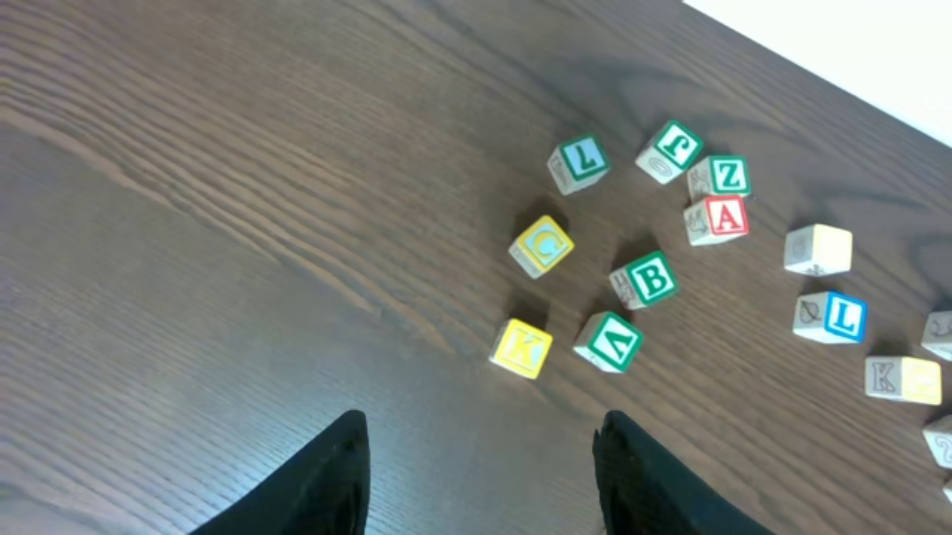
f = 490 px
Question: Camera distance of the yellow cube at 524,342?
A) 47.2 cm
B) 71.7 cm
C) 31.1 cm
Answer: C

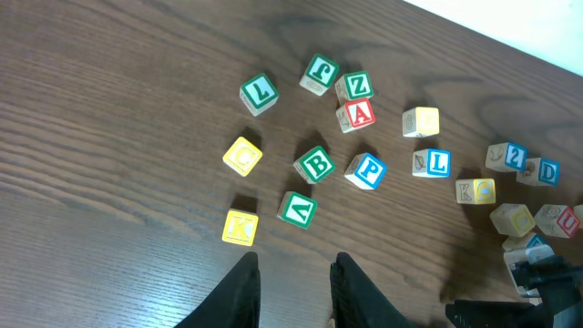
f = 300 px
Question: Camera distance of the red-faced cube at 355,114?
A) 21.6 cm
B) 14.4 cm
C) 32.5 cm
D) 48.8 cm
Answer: C

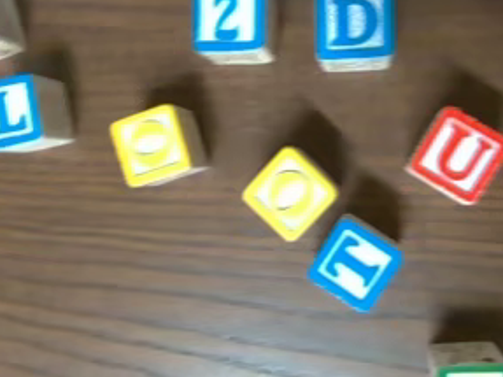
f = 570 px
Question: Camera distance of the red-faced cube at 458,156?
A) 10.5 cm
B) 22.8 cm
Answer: B

